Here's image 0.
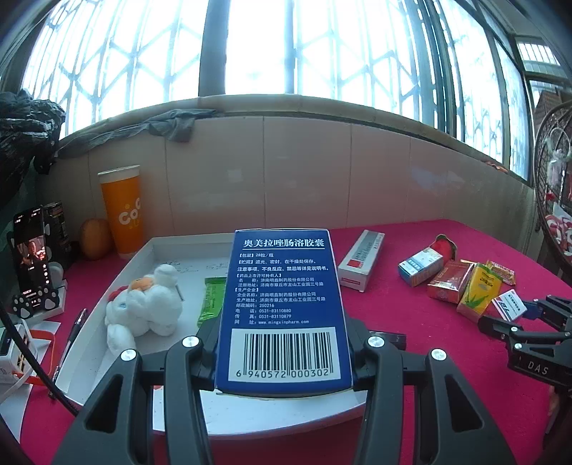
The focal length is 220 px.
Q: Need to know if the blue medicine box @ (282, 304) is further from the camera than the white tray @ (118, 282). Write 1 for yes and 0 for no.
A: 0
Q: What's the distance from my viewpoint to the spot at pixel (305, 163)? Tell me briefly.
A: Close to 0.436 m.
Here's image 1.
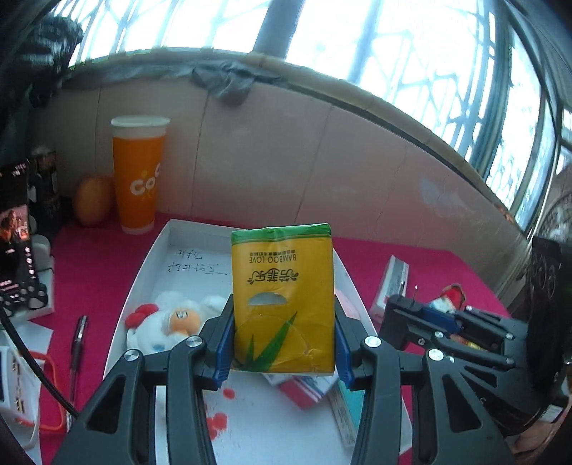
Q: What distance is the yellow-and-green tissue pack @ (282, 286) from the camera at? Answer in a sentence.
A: I'd say 0.097 m.
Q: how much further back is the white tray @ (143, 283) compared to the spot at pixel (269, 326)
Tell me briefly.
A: by 0.099 m
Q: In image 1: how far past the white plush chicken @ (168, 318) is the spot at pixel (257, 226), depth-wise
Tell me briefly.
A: Just about 0.262 m.
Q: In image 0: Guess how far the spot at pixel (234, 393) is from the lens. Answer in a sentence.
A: The depth is 0.063 m.
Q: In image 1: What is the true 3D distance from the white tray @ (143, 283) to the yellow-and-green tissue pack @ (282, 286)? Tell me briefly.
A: Close to 0.174 m.
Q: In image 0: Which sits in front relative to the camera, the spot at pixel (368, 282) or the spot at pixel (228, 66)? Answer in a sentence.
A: The spot at pixel (368, 282) is closer to the camera.
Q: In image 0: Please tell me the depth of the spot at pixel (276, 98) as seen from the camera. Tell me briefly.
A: Roughly 0.393 m.
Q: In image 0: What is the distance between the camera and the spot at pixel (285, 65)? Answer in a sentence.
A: Its depth is about 0.473 m.
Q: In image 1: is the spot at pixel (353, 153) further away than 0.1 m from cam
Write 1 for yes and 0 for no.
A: 1
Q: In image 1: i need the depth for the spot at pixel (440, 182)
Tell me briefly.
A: 0.444 m, roughly.
